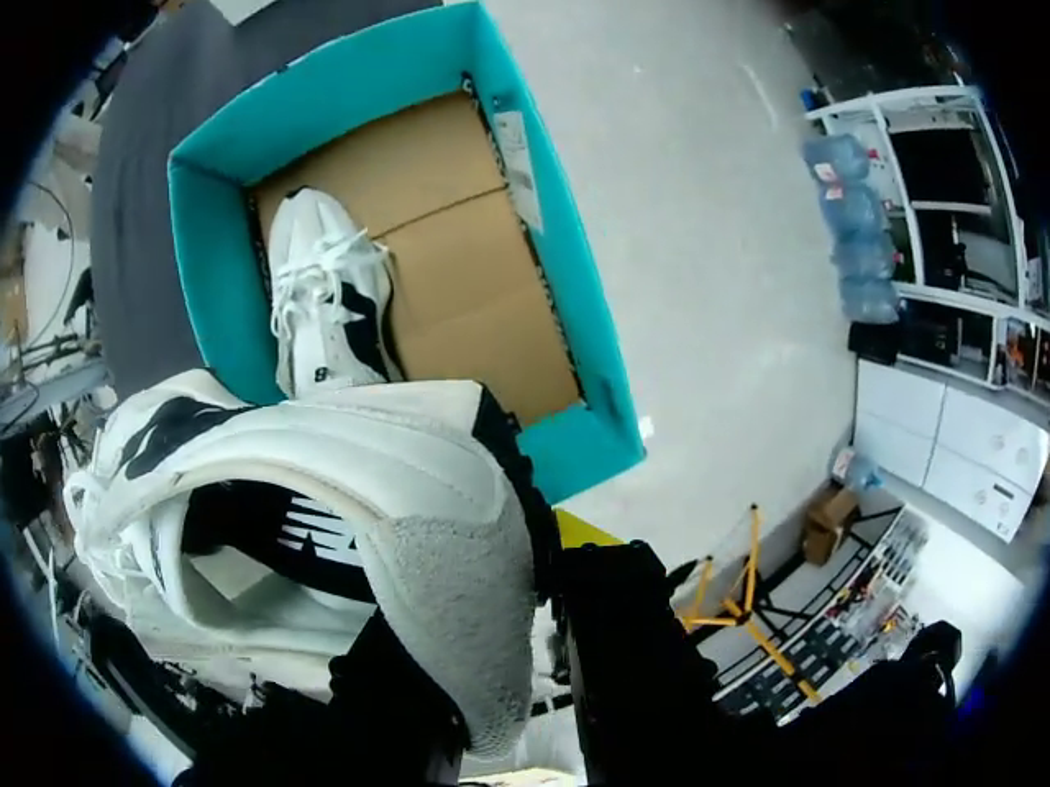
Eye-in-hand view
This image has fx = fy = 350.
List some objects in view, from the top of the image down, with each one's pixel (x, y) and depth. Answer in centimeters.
1. teal cardboard shoebox: [425, 125]; 28.3 cm
2. brown cardboard box: [425, 182]; 30.1 cm
3. yellow tripod stand: [739, 615]; 136.8 cm

